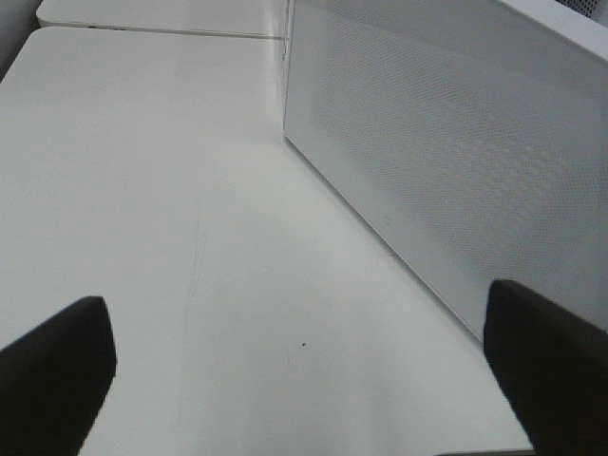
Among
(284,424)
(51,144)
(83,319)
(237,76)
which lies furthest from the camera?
(237,76)

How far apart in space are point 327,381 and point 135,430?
13.0cm

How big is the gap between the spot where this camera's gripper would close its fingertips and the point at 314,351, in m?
0.239

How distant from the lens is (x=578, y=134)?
236mm

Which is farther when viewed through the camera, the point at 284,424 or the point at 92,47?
the point at 92,47

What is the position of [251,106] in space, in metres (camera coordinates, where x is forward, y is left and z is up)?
(0.542, 0.059, 0.116)

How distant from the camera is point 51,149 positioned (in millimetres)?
478

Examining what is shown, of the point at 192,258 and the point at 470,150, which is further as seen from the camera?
the point at 192,258

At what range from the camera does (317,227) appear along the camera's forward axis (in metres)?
0.425

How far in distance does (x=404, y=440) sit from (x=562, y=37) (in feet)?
0.832

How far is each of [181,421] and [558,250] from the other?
0.843ft

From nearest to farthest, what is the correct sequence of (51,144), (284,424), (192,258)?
(284,424) < (192,258) < (51,144)

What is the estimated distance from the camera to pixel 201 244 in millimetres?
407

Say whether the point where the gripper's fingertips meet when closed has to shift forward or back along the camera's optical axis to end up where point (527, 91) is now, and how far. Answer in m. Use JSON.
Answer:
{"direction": "forward", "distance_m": 0.130}

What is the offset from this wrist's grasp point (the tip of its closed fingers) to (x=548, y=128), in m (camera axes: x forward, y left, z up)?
(0.127, -0.129, 0.073)

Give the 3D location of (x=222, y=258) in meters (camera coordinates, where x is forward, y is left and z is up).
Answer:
(0.399, 0.068, -0.044)

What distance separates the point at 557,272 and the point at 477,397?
0.361ft

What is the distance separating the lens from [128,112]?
0.524 metres

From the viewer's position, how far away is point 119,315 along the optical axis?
0.360 m

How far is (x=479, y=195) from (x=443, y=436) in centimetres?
16.0

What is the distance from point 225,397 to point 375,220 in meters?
0.191

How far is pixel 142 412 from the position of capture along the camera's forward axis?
31.3 cm

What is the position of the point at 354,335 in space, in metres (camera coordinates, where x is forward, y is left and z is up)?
(0.357, -0.040, -0.098)

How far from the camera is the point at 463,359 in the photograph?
346 mm

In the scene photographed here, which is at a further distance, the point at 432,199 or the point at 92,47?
the point at 92,47

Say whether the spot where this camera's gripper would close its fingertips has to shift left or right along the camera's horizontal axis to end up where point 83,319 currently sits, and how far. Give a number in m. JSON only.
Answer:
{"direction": "left", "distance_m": 0.049}

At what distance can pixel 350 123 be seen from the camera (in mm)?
405
